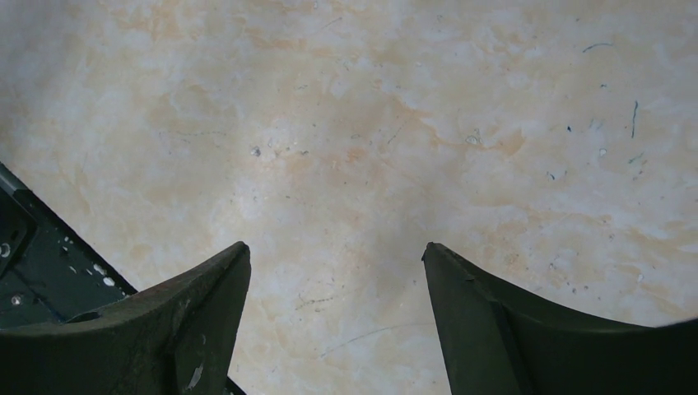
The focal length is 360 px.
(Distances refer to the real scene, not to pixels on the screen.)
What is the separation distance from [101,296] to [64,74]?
221 millimetres

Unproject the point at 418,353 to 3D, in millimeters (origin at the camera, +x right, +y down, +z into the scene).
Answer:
(50, 111, 256)

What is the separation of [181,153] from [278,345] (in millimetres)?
183

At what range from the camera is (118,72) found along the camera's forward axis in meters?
0.332

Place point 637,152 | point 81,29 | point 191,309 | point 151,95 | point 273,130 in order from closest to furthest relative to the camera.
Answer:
point 191,309 → point 637,152 → point 273,130 → point 151,95 → point 81,29

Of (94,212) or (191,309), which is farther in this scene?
(94,212)

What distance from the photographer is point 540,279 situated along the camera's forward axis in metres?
0.240

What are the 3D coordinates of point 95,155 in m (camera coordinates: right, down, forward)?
(-0.241, -0.042, 0.334)

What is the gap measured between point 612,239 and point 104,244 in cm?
41.0

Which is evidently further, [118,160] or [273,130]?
[118,160]

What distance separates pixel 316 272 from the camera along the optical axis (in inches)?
10.92

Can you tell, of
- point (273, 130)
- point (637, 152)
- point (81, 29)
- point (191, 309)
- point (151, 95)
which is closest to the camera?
point (191, 309)

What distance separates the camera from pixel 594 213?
0.769ft

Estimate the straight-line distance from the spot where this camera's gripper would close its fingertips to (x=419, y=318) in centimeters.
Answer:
13.8

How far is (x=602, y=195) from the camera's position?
0.234m

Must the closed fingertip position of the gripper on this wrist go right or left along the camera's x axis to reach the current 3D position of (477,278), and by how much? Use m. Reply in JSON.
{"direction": "right", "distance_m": 0.041}

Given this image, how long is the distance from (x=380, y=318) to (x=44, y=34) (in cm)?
42.8

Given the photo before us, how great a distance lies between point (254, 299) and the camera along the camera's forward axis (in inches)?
11.35

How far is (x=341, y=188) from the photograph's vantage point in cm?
27.6

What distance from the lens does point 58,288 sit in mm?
332

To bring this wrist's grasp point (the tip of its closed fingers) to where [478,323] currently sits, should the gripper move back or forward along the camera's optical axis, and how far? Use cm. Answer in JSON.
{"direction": "back", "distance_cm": 5.6}

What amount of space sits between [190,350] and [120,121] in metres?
0.315

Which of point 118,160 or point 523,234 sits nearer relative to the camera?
point 523,234

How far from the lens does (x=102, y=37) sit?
33.8 cm

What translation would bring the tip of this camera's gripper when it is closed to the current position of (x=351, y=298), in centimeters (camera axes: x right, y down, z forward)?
(0.6, 5.4, 12.1)

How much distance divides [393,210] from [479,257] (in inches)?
2.71

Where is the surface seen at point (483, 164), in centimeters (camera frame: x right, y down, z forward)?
(9.5, -2.5, 25.2)
